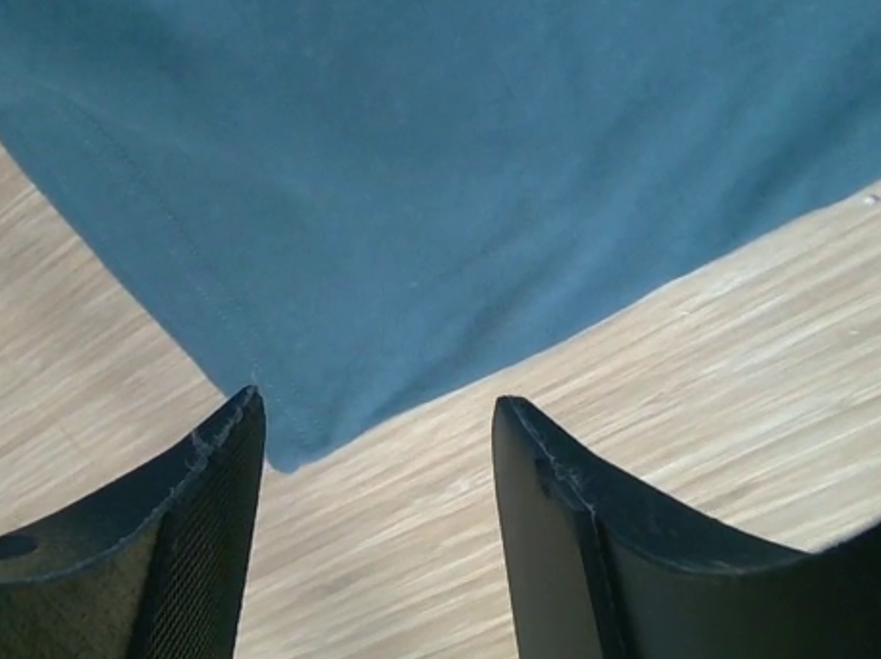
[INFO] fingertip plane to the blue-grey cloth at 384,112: 96 millimeters
